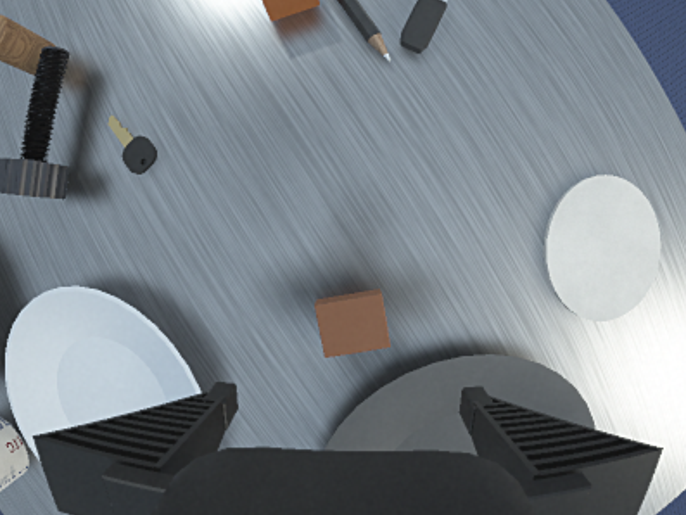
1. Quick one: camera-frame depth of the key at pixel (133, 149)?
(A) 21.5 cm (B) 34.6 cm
A
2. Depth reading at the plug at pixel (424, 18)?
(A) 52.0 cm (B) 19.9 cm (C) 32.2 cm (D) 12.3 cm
B
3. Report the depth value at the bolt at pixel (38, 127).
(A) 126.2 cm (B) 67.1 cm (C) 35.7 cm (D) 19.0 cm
D
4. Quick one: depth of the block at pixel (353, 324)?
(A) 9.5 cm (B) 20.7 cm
B
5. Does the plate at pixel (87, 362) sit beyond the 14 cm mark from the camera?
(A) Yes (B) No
A
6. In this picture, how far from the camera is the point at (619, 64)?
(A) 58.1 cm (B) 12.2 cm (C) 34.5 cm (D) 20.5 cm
D
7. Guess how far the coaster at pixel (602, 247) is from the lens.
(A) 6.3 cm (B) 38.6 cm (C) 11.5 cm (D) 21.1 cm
D
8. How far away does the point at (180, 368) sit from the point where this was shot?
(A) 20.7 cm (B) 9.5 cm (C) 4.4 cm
A
